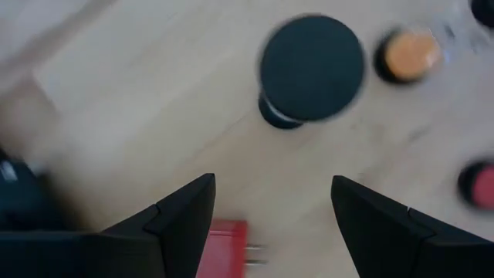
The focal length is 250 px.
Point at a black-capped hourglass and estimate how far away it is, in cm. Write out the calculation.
Position in the image: (310, 66)
Endpoints: (311, 15), (311, 121)
Span in pixels = 121 − 15 = 106 px
Real span ≈ 4.5 cm
Distance from the camera = focal length × real span / span in pixels = 250 × 4.5 / 106 = 10.6 cm
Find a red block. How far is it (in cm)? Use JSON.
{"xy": [228, 246], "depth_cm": 18.5}
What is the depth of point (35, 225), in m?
0.191
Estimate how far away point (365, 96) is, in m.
0.205
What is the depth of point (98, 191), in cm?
21.0
